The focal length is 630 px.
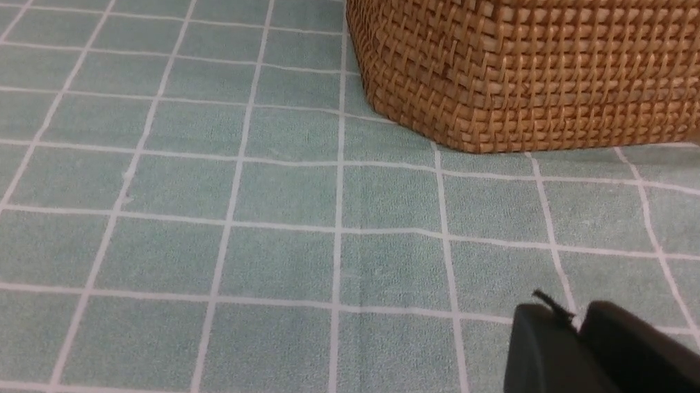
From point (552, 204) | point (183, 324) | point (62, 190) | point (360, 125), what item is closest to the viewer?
point (183, 324)

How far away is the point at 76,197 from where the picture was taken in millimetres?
269

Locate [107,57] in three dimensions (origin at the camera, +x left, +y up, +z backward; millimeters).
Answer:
(134, 77, -342)

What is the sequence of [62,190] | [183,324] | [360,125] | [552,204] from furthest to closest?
[360,125]
[552,204]
[62,190]
[183,324]

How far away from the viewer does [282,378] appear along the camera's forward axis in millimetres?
222

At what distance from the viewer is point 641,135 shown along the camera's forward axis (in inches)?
12.85

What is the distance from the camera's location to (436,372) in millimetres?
230

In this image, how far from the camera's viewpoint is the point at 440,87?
0.298 m

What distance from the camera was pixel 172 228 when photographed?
263 millimetres

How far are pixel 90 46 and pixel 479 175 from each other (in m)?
0.225

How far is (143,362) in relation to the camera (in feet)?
0.721

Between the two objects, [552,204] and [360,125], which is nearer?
[552,204]

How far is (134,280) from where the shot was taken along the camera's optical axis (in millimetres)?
243

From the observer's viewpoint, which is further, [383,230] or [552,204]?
[552,204]

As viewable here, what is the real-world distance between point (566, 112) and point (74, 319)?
23.4cm

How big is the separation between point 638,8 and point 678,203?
0.096 meters

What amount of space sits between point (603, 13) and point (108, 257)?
0.748 feet

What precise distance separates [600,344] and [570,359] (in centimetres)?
1.6

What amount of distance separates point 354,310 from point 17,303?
0.414 ft

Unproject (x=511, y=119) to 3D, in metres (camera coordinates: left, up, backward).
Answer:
(-0.077, 0.037, -0.303)

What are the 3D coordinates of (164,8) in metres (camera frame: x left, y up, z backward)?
(0.114, 0.116, -0.382)

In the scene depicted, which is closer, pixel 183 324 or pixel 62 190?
pixel 183 324

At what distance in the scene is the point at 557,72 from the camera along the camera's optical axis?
0.939 feet
